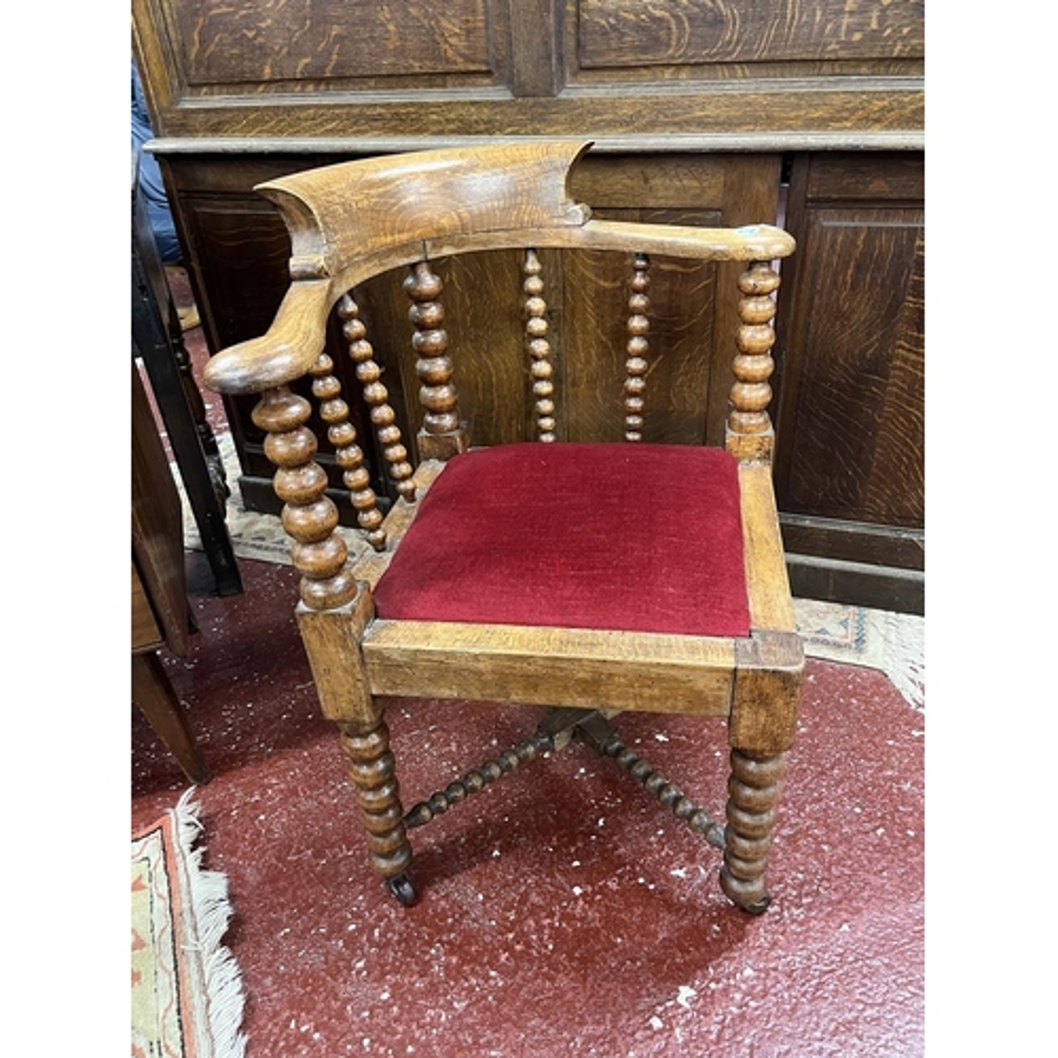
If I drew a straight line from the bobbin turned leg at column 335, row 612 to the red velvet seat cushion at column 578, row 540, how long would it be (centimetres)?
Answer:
28.9
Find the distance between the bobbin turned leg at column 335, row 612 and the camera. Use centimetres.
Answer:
128.5
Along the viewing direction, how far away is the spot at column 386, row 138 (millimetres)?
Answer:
1792
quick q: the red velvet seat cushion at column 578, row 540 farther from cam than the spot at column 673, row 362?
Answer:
Nope.
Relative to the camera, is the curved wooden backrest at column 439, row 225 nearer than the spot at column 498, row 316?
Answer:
Yep.
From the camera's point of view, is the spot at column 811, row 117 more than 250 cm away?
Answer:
Nope.
